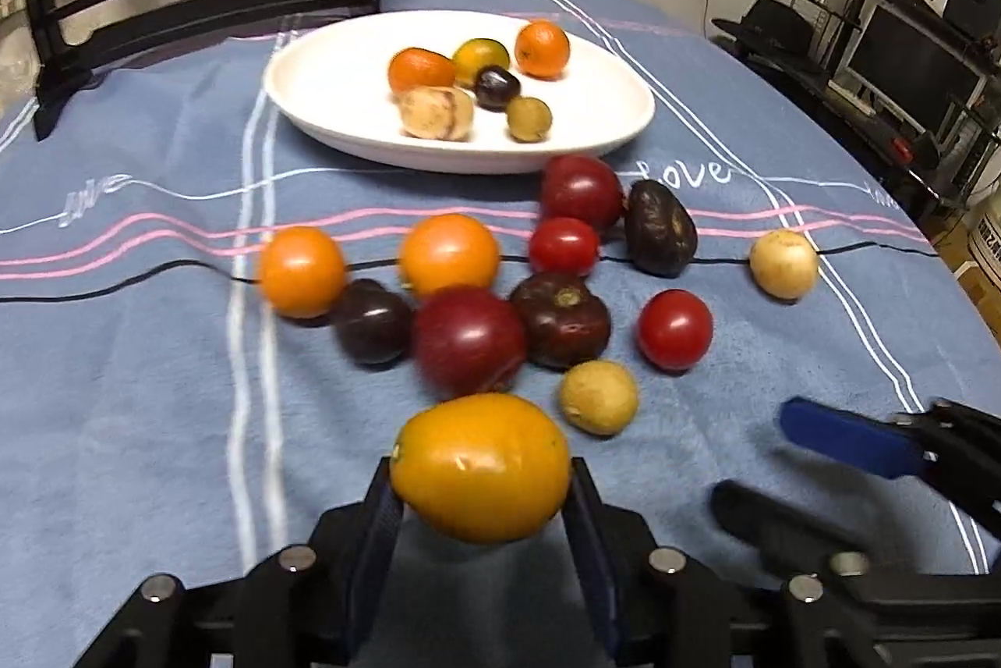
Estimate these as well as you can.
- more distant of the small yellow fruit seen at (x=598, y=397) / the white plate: The white plate
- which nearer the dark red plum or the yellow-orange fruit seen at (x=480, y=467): The yellow-orange fruit
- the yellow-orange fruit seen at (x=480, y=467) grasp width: 0.041 metres
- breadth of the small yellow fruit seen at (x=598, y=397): 0.028 metres
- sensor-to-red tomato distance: 0.171 metres
